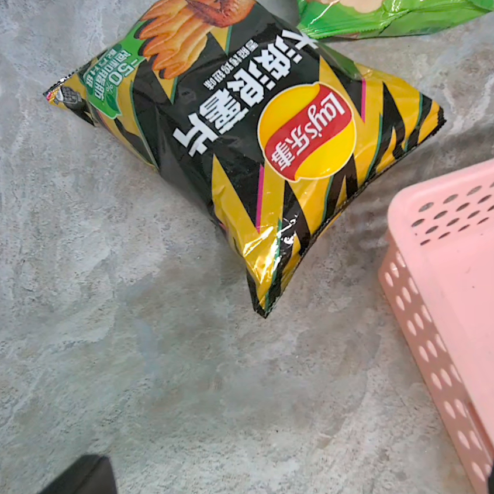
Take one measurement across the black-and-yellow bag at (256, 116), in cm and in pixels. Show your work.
Physical span ≈ 18.2 cm
Edge pixels: (149, 8), (345, 205)
Span in the image = √((345 − 149)² + (205 − 8)²) = 278 px
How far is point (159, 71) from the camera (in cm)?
23.8
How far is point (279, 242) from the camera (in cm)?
21.1
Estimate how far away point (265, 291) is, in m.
0.212
